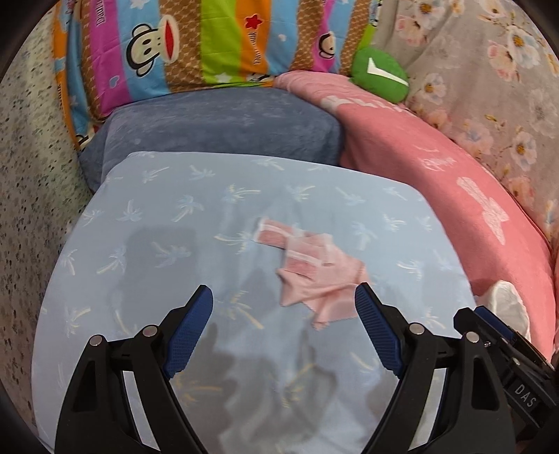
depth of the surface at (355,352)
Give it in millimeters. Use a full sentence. From the lens, the surface at (355,352) is about 188 millimeters away.
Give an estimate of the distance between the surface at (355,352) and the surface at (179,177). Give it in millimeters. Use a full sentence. The distance separating the surface at (355,352) and the surface at (179,177) is roughly 344 millimeters.
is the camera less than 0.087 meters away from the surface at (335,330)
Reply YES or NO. NO
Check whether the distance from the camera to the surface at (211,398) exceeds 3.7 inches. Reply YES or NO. YES
